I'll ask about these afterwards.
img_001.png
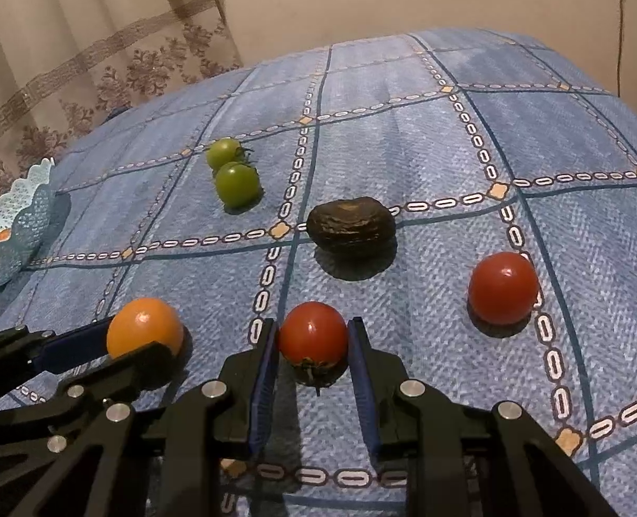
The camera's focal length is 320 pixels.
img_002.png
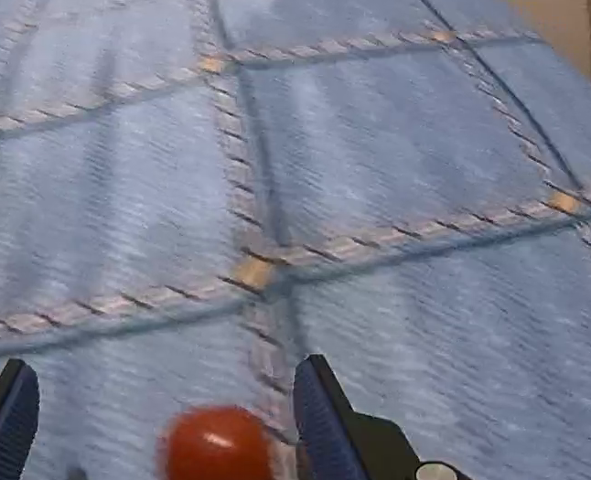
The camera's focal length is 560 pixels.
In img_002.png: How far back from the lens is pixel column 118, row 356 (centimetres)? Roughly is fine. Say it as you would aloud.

Sixteen centimetres

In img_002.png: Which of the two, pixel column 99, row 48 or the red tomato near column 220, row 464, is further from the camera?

Pixel column 99, row 48

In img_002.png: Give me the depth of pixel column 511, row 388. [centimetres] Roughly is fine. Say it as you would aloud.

Fifteen centimetres

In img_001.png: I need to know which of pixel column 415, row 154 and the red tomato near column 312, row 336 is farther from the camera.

Pixel column 415, row 154

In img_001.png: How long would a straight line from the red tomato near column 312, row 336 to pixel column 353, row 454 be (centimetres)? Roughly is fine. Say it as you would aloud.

Five centimetres

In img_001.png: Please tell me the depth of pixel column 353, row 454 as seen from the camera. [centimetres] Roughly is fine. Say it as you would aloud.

Ten centimetres

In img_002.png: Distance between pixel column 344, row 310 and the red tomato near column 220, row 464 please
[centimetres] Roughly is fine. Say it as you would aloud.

Seven centimetres

